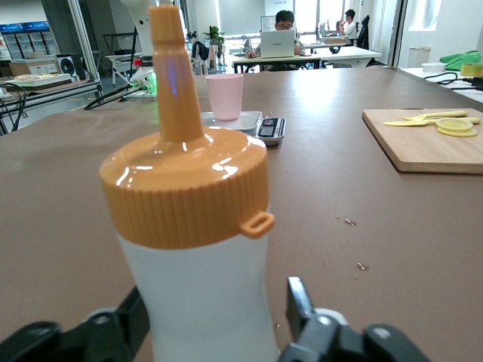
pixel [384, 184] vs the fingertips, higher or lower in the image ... higher
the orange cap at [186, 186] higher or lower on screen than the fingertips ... higher
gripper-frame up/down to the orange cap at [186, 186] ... 0.069 meters up
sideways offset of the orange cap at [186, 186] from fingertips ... 0.003 meters to the left
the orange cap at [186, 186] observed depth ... 0.068 meters
